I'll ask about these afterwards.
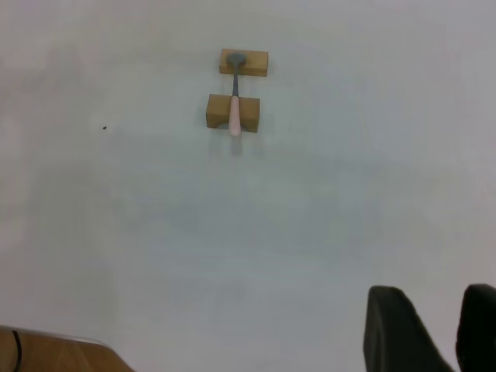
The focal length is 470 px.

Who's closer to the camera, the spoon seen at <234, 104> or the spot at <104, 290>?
spot at <104, 290>
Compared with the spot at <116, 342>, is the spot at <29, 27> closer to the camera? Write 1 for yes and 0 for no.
0
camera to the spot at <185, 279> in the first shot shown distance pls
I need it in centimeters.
40.5
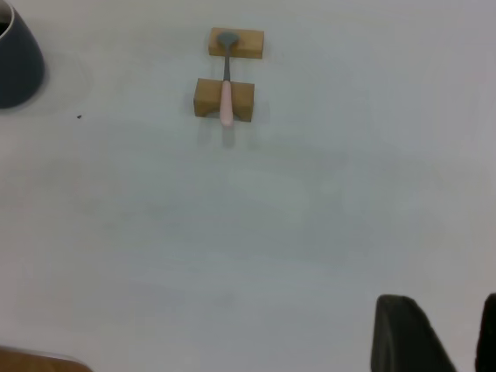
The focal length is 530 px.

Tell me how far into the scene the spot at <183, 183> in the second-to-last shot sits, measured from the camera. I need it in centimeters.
45.0
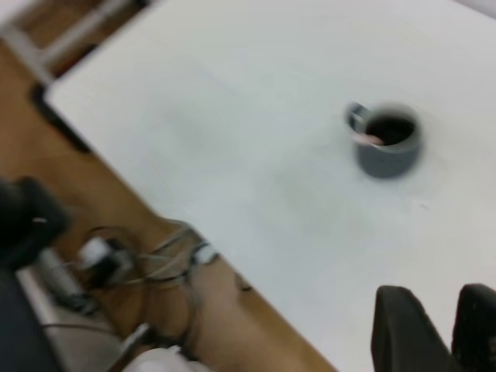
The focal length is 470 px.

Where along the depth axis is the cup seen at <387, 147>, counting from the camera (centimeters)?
58.0
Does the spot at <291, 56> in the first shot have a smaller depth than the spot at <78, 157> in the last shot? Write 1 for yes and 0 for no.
1
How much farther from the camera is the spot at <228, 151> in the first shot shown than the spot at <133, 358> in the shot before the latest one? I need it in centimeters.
9.0
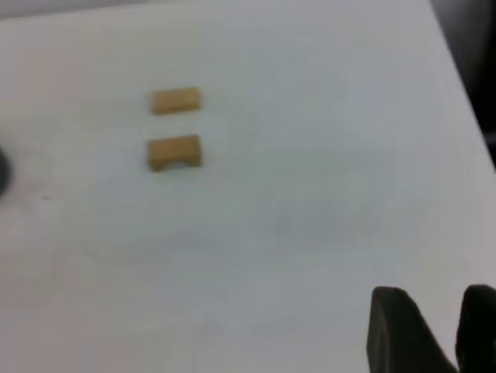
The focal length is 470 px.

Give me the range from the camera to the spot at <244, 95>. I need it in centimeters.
52.3
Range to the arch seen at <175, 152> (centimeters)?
47.1
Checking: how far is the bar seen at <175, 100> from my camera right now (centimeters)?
52.2
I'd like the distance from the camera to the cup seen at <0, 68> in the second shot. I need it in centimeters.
43.7
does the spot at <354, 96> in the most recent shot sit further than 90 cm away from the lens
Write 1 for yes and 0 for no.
0
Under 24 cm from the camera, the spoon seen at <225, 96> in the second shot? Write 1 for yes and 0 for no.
0
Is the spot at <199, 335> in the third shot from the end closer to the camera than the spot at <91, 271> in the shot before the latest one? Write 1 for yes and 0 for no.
1
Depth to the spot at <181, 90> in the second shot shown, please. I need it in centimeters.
49.4
